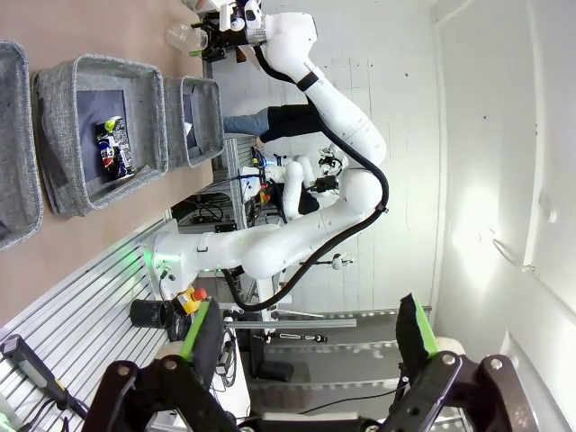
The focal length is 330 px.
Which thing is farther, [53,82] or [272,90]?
[272,90]

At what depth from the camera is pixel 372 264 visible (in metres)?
3.965

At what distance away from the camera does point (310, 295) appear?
13.575 feet

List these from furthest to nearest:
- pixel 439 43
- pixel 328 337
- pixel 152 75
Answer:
pixel 328 337, pixel 439 43, pixel 152 75

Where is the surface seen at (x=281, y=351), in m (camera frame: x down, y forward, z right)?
(1.486, 3.555, -0.110)

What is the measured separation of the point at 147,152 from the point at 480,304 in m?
3.050

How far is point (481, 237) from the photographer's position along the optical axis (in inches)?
103.47

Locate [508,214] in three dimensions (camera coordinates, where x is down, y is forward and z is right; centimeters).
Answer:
(-5.5, 213.0, 166.9)

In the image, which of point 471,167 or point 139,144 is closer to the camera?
point 139,144

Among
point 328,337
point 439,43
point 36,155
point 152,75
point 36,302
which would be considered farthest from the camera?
point 328,337

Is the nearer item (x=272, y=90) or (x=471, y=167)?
(x=471, y=167)

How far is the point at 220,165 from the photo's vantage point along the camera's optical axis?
2300mm

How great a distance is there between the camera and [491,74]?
2.081 metres

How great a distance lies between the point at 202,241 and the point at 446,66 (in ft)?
10.823

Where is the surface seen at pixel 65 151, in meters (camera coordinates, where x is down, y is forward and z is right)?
(-0.092, 0.349, -0.295)

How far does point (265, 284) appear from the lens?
231.5 cm

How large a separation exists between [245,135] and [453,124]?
2.227m

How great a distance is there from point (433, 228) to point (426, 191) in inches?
18.82

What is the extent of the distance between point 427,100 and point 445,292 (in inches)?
90.55

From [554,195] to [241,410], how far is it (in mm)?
2122

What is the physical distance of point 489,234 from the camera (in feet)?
8.172

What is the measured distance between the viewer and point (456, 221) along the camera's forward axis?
3.232 metres

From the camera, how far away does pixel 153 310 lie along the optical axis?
2.672ft
